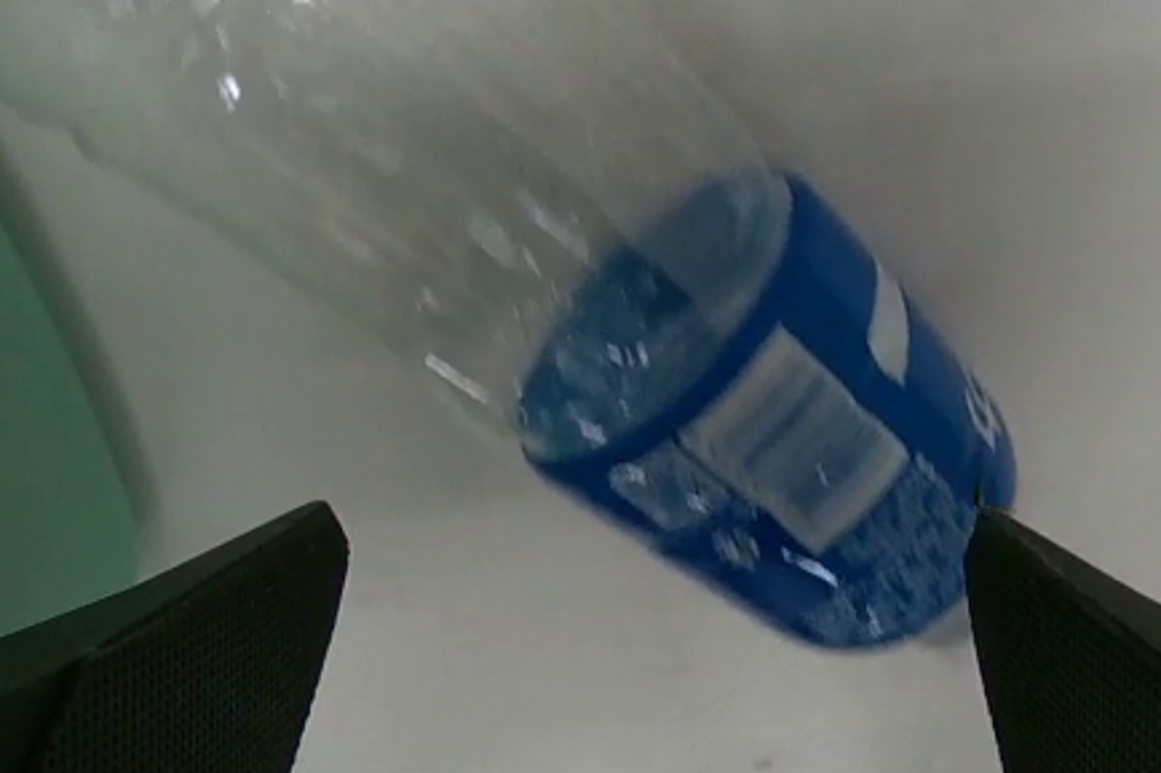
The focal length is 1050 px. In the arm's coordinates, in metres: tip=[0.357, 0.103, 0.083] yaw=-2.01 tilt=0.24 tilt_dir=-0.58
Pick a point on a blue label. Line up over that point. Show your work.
Blue label: at (822, 472)
Where the gripper would land: (652, 483)
Offset right in the image ≈ 0.026 m
Offset up in the image ≈ -0.001 m
Image right, in the arm's axes = (cos(yaw), sin(yaw)) = (cos(-2.01), sin(-2.01)) = (-0.425, -0.905)
Image up, in the arm's axes = (-sin(yaw), cos(yaw)) = (0.905, -0.425)
Move = offset right × image right + offset up × image up = 0.026 × (-0.425, -0.905) + (-0.001) × (0.905, -0.425) = (-0.012, -0.023) m
Target = tip + move = (0.357, 0.103) + (-0.012, -0.023) = (0.345, 0.080) m
Distance to move = √((-0.012)² + (-0.023)²) = 0.026 m
Lined up before the move (within 0.02 m)? 0.026 ≥ 0.02, so no
